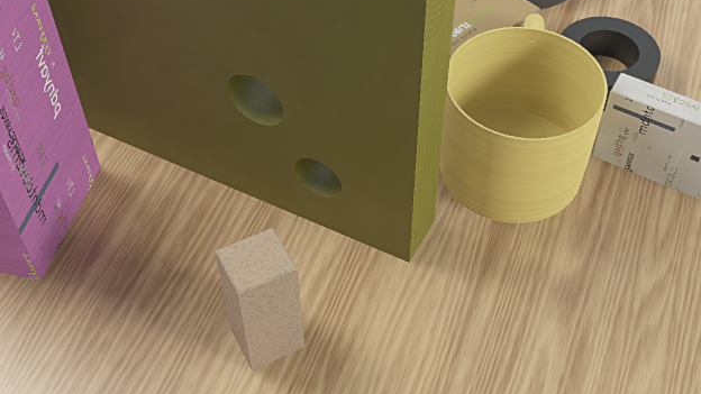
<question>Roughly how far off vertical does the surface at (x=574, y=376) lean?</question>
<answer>90°.</answer>
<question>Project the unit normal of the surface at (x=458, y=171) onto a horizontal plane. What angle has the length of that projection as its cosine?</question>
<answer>1°.</answer>
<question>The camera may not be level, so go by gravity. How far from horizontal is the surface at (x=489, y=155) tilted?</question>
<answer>90°.</answer>
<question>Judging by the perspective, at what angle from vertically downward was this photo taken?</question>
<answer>39°.</answer>
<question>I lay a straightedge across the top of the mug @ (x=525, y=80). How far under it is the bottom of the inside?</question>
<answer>5.5 cm.</answer>
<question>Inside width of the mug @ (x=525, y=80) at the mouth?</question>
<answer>7.1 cm.</answer>
